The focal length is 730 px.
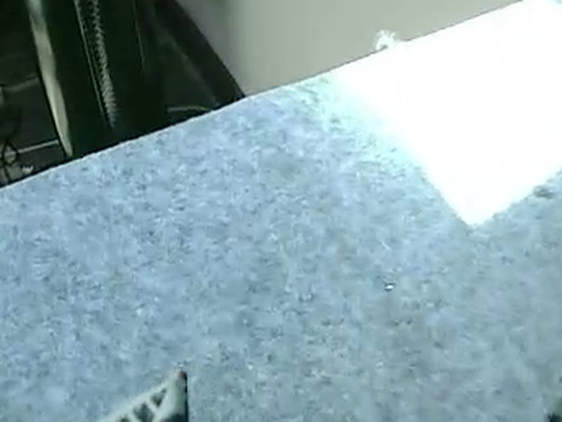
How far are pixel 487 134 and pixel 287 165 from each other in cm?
10.2

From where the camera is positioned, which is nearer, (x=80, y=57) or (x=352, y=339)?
(x=352, y=339)

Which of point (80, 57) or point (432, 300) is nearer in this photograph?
point (432, 300)

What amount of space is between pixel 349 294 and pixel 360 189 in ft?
0.208

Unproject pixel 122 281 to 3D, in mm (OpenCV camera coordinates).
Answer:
(-72, 32, 333)

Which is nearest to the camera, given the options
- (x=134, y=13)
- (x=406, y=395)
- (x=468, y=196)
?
(x=406, y=395)

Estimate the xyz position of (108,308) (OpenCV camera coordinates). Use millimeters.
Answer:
(-77, 43, 323)

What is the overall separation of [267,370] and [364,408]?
0.043 metres

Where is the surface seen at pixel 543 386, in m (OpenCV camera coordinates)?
(0.102, 0.068, 0.285)

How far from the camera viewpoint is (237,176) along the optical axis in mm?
372

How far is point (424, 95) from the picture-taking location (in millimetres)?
405

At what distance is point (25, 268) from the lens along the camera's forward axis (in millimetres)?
337

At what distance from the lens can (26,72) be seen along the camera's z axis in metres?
1.439

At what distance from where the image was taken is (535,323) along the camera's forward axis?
0.991ft

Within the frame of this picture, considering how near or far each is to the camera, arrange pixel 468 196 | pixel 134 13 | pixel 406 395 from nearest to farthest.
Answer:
pixel 406 395
pixel 468 196
pixel 134 13

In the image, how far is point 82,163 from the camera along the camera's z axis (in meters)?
0.380

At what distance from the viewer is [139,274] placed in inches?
13.19

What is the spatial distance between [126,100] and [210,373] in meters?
0.992

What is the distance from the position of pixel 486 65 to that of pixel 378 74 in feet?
0.192

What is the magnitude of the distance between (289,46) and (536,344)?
0.867 m

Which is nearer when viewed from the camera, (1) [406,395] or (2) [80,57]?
(1) [406,395]

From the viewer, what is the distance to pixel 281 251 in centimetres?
34.0

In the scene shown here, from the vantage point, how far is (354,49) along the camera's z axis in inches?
36.95
